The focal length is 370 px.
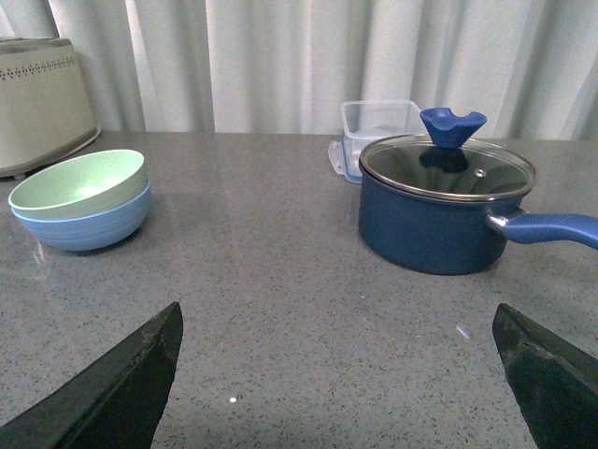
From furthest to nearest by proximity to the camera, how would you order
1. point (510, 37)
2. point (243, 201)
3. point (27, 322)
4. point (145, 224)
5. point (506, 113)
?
point (506, 113) → point (510, 37) → point (243, 201) → point (145, 224) → point (27, 322)

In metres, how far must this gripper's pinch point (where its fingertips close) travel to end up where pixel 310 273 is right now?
0.270

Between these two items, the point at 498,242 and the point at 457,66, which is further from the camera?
the point at 457,66

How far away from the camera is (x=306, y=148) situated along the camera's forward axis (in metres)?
0.688

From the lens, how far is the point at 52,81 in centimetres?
61.5

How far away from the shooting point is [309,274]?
368mm

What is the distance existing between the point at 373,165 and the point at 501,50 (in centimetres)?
47.6

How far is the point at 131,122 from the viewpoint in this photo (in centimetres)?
79.9

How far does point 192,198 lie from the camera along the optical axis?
1.679 feet

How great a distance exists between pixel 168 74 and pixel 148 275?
19.79 inches

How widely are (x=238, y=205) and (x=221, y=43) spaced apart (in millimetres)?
366

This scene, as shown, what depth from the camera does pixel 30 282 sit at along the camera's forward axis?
14.11 inches

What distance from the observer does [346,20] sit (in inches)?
25.63

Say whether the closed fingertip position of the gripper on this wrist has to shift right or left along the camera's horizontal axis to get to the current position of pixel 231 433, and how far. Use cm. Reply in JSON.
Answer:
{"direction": "left", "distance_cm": 5.1}

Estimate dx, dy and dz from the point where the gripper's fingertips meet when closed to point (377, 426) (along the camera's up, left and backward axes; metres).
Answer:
(-0.103, -0.042, -0.135)

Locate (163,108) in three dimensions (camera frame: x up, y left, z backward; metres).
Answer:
(0.246, 0.278, -0.753)

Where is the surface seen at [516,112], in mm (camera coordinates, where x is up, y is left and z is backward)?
(237, -442, -753)

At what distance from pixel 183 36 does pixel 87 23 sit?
17.6 centimetres

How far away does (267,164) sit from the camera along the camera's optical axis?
0.623 m

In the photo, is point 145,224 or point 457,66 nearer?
point 145,224

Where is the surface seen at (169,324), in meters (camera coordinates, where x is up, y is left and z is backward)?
(-0.023, 0.032, -0.091)

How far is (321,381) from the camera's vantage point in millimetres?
264

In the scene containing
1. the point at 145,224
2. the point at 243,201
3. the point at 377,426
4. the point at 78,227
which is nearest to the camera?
the point at 377,426

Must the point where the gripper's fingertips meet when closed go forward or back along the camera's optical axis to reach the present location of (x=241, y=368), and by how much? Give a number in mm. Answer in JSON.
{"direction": "forward", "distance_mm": 173}

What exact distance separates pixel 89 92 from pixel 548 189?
841 millimetres

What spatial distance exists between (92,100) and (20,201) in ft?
1.516

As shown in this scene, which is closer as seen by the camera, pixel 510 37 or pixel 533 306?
pixel 533 306
